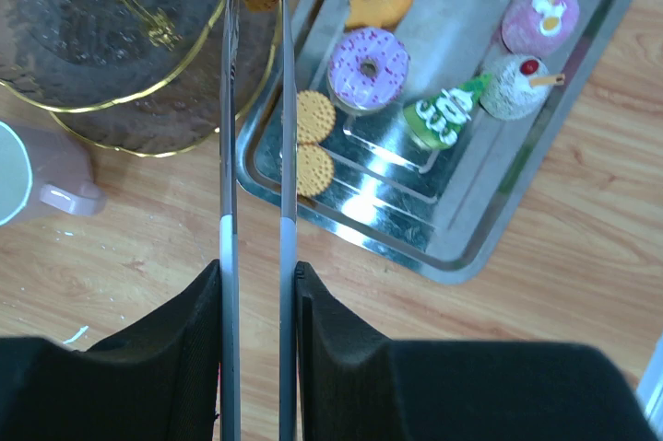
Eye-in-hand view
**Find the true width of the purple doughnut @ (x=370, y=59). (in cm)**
Looks like 6.5 centimetres.

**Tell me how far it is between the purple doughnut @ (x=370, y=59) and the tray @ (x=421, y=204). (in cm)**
About 14.1 centimetres, straight-line.

